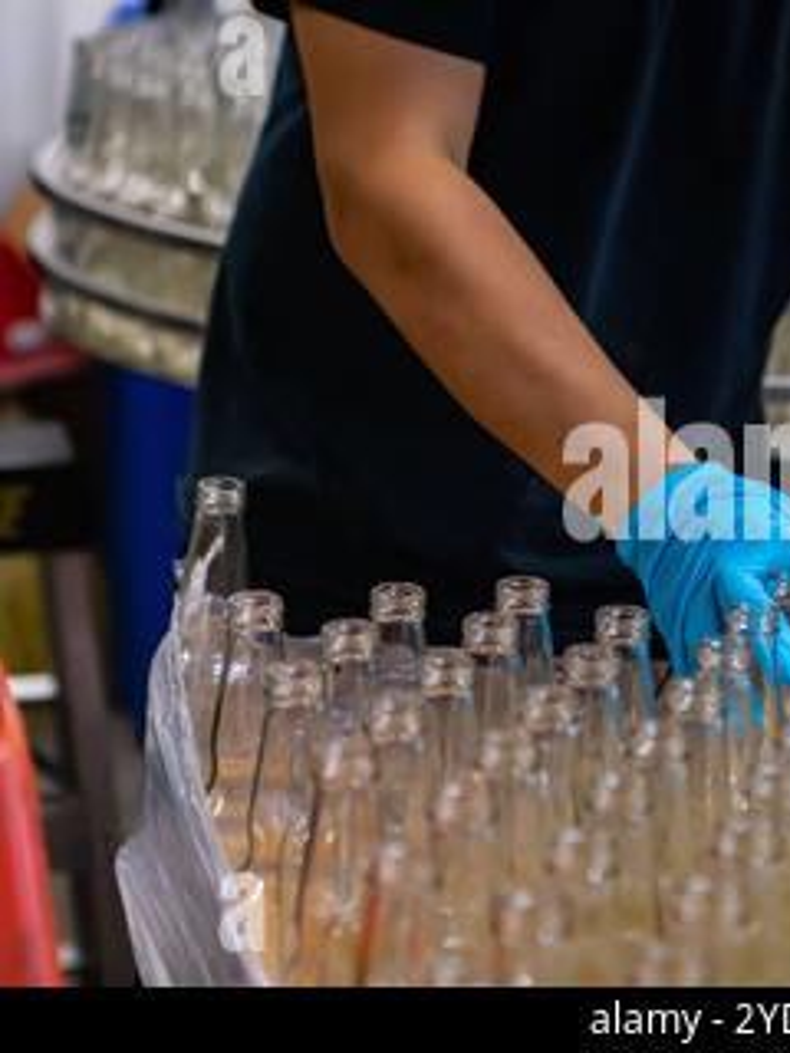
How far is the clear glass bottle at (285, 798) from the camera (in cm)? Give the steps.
Opposite edges: (302, 657), (268, 975)
Physical span ≈ 16.3 cm
Apparent span = √((302 - 268)² + (975 - 657)²) = 320 px
Focal length ≈ 2290 px
Depth = focal length · physical span / apparent span = 2290 · 16.3 / 320 = 116.6 cm
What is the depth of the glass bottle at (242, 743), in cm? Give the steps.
Opposite edges: (263, 590), (228, 859)
Physical span ≈ 15.0 cm
Apparent span = √((263 - 228)² + (859 - 590)²) = 271 px
Depth = focal length · physical span / apparent span = 2290 · 15.0 / 271 = 126.8 cm
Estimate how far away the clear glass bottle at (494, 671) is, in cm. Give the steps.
Opposite edges: (488, 611), (493, 731)
Physical span ≈ 6.4 cm
Apparent span = √((493 - 488)² + (731 - 611)²) = 120 px
Depth = focal length · physical span / apparent span = 2290 · 6.4 / 120 = 122.1 cm
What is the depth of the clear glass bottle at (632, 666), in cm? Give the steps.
Opposite edges: (620, 605), (633, 725)
Physical span ≈ 6.5 cm
Apparent span = √((633 - 620)² + (725 - 605)²) = 121 px
Depth = focal length · physical span / apparent span = 2290 · 6.5 / 121 = 123.0 cm
